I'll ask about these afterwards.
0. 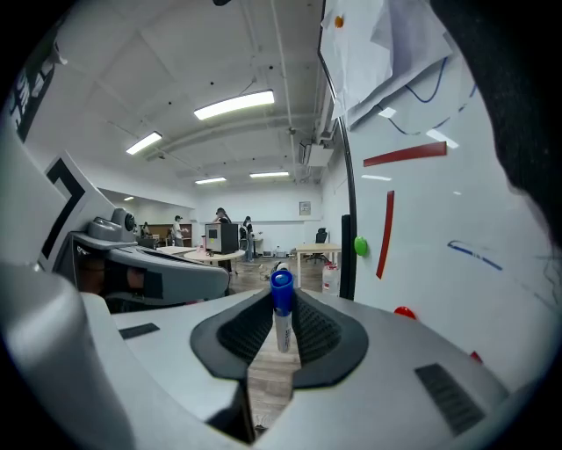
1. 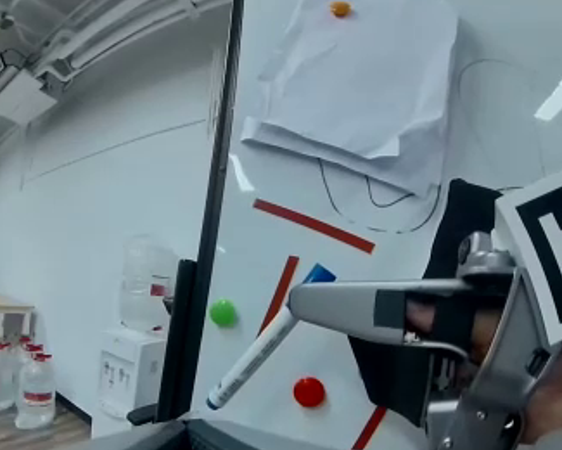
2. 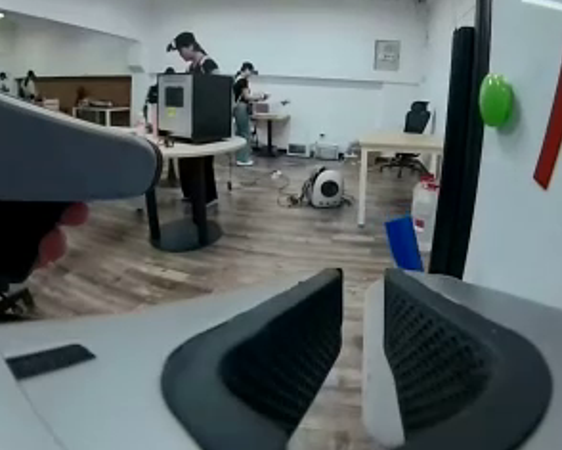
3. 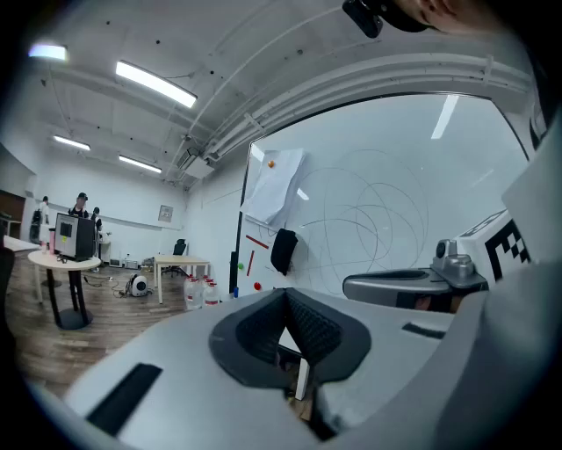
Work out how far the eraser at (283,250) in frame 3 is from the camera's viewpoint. about 0.37 m
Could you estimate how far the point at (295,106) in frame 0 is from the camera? about 2.04 m
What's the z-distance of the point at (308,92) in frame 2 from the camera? about 4.40 m
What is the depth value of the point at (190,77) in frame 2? about 1.74 m
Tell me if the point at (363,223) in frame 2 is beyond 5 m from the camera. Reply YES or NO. NO
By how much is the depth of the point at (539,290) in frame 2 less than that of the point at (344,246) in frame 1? 0.17 m
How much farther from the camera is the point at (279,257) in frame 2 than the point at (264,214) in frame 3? 1.68 m
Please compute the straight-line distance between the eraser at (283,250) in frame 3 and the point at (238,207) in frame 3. about 1.99 m
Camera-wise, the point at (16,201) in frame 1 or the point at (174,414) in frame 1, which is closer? the point at (174,414) in frame 1
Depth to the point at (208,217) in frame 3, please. about 2.82 m
